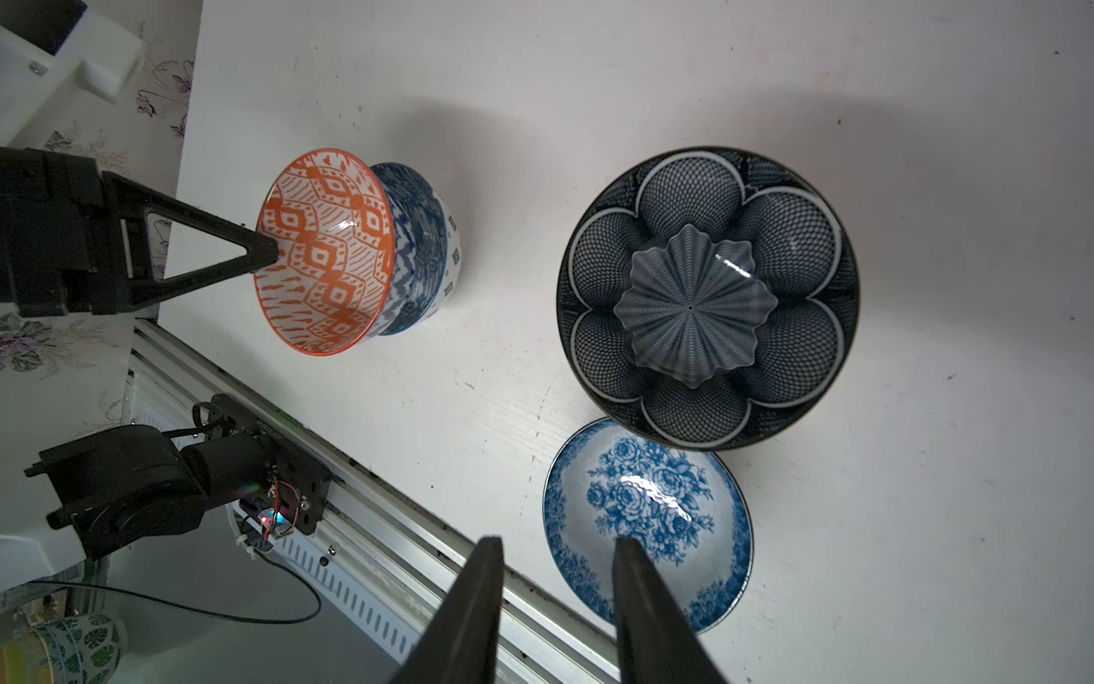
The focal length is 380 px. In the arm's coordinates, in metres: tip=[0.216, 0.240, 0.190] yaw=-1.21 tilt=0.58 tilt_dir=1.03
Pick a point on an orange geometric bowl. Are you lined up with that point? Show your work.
Orange geometric bowl: at (325, 215)
Spot straight below the gripper: (651, 415)
Gap right in the picture ≈ -0.210 m
Gap up in the picture ≈ 0.128 m
Picture right, in the arm's axes = (cos(yaw), sin(yaw)) = (cos(-1.21), sin(-1.21)) = (0.353, -0.936)
Picture up, in the arm's axes = (-sin(yaw), cos(yaw)) = (0.936, 0.353)
Move = gap right × picture right + gap up × picture up = -0.210 × (0.353, -0.936) + 0.128 × (0.936, 0.353) = (0.046, 0.242) m
Goal = tip + move = (0.216, 0.240) + (0.046, 0.242) = (0.262, 0.482) m
Distance to move = √(0.046² + 0.242²) = 0.246 m
Lined up (within 0.02 m)? 0.246 ≥ 0.02, so no
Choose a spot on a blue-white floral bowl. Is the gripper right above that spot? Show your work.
Blue-white floral bowl: at (651, 492)
Spot straight below the gripper: (651, 415)
Gap right in the picture ≈ 0.000 m
Gap up in the picture ≈ -0.047 m
Picture right, in the arm's axes = (cos(yaw), sin(yaw)) = (cos(-1.21), sin(-1.21)) = (0.353, -0.936)
Picture up, in the arm's axes = (-sin(yaw), cos(yaw)) = (0.936, 0.353)
Move = gap right × picture right + gap up × picture up = 0.000 × (0.353, -0.936) + (-0.047) × (0.936, 0.353) = (-0.044, -0.017) m
Goal = tip + move = (0.216, 0.240) + (-0.044, -0.017) = (0.172, 0.223) m
Distance to move = √((-0.044)² + (-0.017)²) = 0.047 m
Lined up (within 0.02 m)? 0.047 ≥ 0.02, so no
